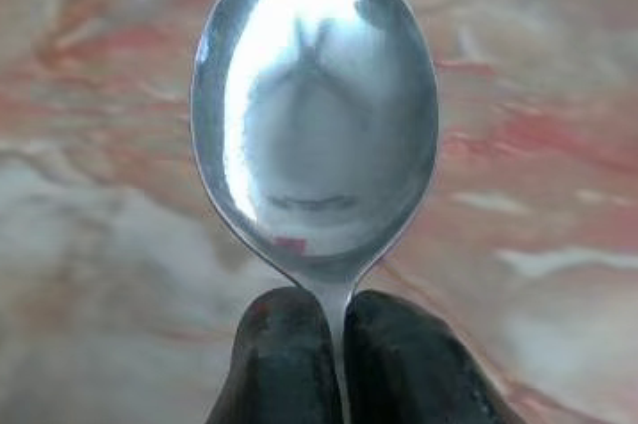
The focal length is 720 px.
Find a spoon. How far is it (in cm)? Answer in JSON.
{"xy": [312, 106], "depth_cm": 11.8}
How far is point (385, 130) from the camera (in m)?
0.12
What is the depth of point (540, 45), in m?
0.29
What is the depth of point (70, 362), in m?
0.19
